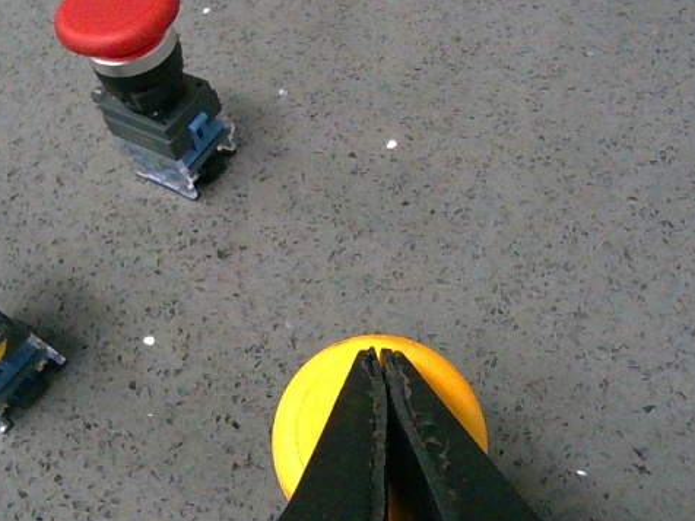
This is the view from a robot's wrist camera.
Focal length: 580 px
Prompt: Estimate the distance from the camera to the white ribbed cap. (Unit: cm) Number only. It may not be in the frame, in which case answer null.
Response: null

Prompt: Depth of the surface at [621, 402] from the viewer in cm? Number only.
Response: 17.9

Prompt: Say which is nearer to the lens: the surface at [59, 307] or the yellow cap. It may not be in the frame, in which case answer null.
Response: yellow cap

